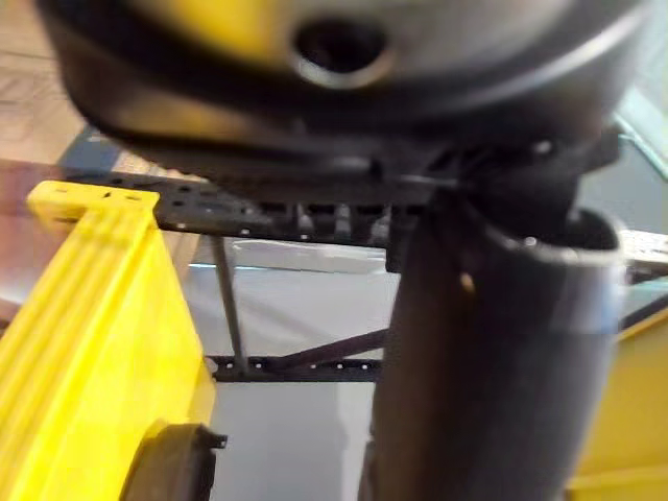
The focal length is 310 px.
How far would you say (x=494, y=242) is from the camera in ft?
0.150

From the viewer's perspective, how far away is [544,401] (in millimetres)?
47

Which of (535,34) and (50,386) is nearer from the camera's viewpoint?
(535,34)

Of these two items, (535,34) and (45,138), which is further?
(45,138)

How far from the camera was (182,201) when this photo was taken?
291 millimetres

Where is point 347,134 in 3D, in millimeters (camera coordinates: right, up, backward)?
(0, 21, -48)

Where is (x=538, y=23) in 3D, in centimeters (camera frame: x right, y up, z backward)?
(2.3, 3.0, -3.8)

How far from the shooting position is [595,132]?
0.157ft

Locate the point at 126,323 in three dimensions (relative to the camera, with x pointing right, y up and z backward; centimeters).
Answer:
(-17.3, -4.1, -24.4)

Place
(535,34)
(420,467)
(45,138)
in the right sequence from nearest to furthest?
(535,34)
(420,467)
(45,138)

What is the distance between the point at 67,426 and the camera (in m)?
0.184

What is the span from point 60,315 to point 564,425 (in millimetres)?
280

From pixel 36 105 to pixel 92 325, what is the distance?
551 millimetres

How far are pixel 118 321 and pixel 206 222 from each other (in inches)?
4.12

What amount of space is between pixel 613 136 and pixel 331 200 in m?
0.049

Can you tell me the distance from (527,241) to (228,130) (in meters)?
0.048

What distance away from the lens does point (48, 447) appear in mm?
173

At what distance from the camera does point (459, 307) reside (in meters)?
0.051

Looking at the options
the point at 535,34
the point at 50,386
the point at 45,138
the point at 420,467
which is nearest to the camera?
the point at 535,34

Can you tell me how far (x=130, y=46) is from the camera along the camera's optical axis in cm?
4.1

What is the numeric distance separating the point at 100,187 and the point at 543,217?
0.348 metres

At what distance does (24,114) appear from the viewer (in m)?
0.488
